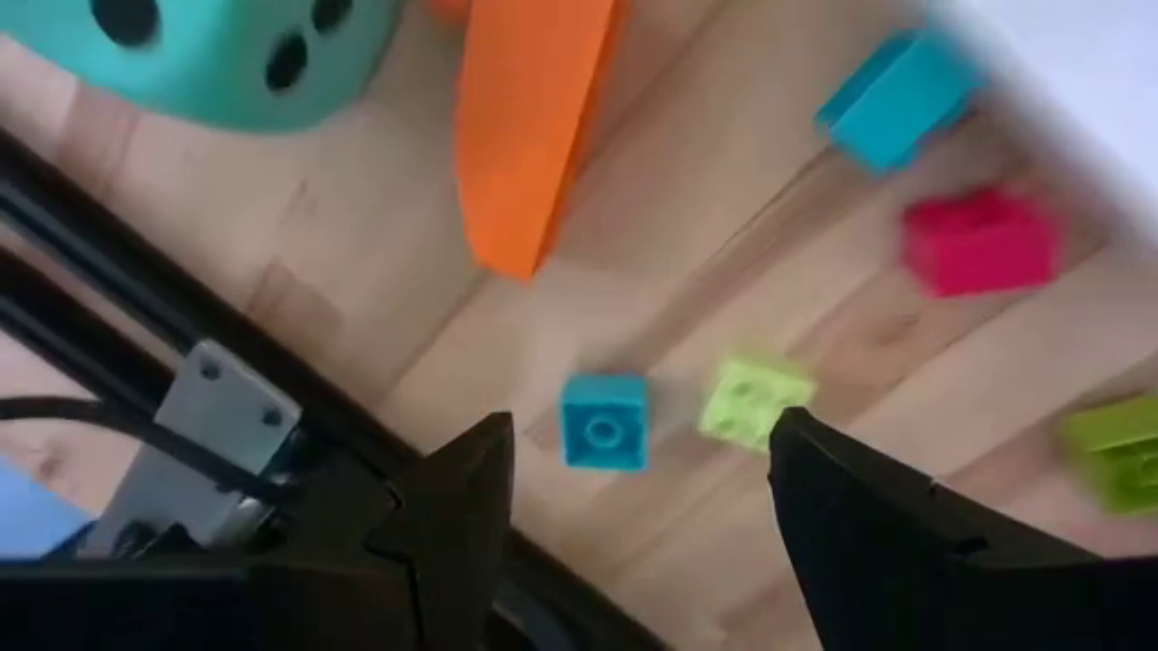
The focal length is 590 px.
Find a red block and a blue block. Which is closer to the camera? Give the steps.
Red block: pixel (981, 239), depth: about 16.4 cm
Blue block: pixel (601, 420), depth: about 22.3 cm
Comparison: 16.4 < 22.3
Closer: red block
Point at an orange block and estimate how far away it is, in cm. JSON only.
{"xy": [525, 129], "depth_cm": 17.3}
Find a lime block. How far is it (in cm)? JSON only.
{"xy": [757, 398], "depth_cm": 20.9}
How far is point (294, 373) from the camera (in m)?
0.26
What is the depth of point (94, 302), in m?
0.27
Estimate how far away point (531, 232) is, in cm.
18.7
